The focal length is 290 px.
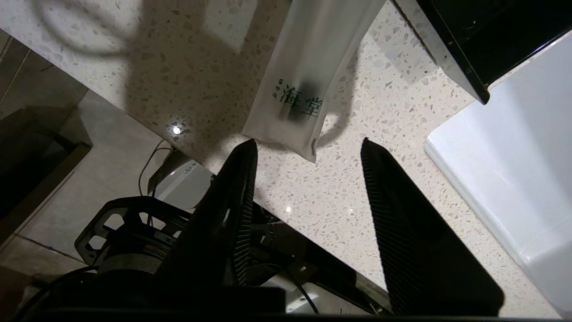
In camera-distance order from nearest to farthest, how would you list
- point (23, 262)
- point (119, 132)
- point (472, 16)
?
point (472, 16) → point (119, 132) → point (23, 262)

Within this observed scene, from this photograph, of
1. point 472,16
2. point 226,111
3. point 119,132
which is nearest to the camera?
point 472,16

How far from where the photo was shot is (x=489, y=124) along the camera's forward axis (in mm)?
222

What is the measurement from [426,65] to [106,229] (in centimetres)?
37.7

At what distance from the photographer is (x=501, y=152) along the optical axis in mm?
242

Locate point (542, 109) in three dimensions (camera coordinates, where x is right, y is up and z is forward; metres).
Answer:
(0.192, 0.040, 0.215)

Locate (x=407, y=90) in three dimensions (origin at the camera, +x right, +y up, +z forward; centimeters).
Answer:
(8.2, 4.9, 19.6)

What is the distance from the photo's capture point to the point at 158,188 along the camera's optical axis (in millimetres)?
973

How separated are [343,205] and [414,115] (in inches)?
3.70

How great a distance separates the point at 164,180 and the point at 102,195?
0.488 m

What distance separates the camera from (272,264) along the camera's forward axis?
41.5 cm

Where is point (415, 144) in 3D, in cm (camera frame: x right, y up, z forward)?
(9.9, 1.5, 22.1)

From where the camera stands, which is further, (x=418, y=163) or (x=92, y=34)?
(x=418, y=163)

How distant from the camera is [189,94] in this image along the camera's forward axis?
0.189 meters

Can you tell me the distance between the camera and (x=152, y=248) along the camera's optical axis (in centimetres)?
34.3

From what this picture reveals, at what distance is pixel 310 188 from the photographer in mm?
240

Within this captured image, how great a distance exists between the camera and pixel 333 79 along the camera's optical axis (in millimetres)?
127

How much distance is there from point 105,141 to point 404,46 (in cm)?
119.1

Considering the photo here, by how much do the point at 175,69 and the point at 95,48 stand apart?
45 mm

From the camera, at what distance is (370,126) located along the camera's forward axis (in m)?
0.210

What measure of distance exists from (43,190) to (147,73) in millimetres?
1071

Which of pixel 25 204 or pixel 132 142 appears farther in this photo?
pixel 132 142

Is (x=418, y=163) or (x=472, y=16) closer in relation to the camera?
(x=472, y=16)
